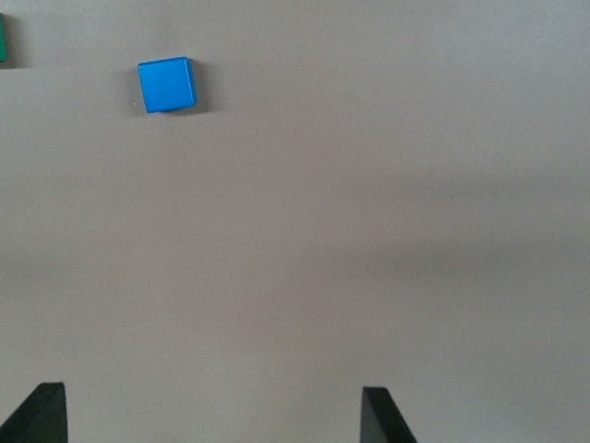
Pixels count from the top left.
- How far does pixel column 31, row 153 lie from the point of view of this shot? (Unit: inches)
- 21.6 in
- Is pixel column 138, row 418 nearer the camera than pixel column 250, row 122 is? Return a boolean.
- false
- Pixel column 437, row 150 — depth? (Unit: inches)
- 23.3 in
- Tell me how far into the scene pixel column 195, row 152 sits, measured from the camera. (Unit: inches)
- 22.3 in
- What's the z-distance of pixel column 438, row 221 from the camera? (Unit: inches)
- 24.3 in
